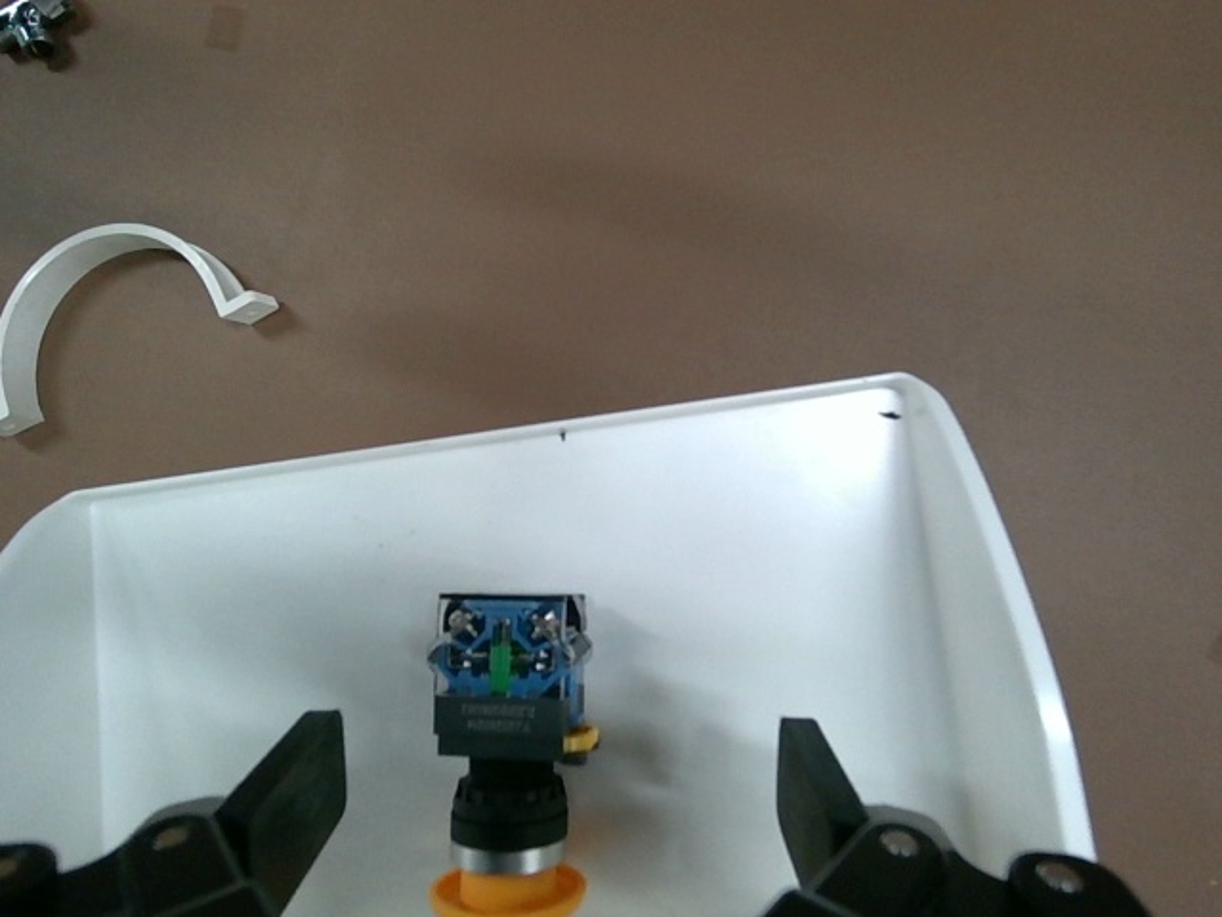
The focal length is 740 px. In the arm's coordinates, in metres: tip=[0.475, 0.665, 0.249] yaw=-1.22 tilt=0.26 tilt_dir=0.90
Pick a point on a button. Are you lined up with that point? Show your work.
Button: pixel (510, 807)
Spot straight below the gripper: (591, 699)
Gap right in the image ~ -0.017 m
Gap up in the image ~ -0.023 m
Image right, in the arm's axes = (cos(yaw), sin(yaw)) = (cos(-1.22), sin(-1.22)) = (0.344, -0.939)
Image up, in the arm's axes = (-sin(yaw), cos(yaw)) = (0.939, 0.344)
Move = gap right * image right + gap up * image up = -0.017 * (0.344, -0.939) + (-0.023) * (0.939, 0.344) = (-0.027, 0.008) m
Target = tip + move = (0.475, 0.665) + (-0.027, 0.008) = (0.448, 0.673) m
Length of the move = sqrt((-0.027)**2 + 0.008**2) = 0.028 m
Lined up (within 0.02 m)? 0.028 >= 0.02, so no
